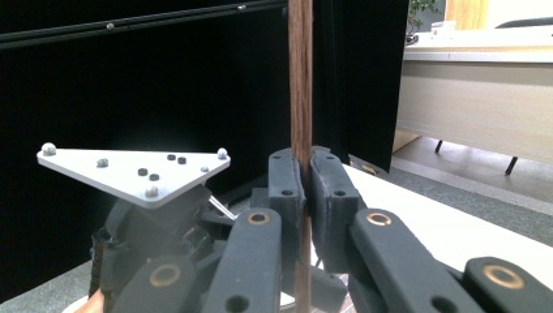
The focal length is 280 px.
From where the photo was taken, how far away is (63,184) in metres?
1.068

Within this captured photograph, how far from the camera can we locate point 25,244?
1.061 metres

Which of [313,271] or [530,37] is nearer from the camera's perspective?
[313,271]

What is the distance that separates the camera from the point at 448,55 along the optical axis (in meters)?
1.385

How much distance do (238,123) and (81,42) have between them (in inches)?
28.10

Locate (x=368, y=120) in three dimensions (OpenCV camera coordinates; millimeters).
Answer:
(499, -186, 1525)

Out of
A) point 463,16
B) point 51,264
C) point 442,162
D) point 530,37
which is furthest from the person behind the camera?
point 463,16

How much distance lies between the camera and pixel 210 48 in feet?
4.117

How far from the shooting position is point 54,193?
1061 millimetres

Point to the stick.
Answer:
(300,78)

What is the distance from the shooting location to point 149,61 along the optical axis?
111.5 centimetres

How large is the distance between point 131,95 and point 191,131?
294mm

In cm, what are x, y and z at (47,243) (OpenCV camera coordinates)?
(-89.8, 34.7, 110.6)

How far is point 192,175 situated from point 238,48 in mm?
1282

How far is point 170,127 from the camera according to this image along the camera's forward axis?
1.247 metres

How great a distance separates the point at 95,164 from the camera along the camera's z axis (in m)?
0.159

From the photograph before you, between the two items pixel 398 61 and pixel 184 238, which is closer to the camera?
pixel 184 238

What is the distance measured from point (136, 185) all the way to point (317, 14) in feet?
5.108
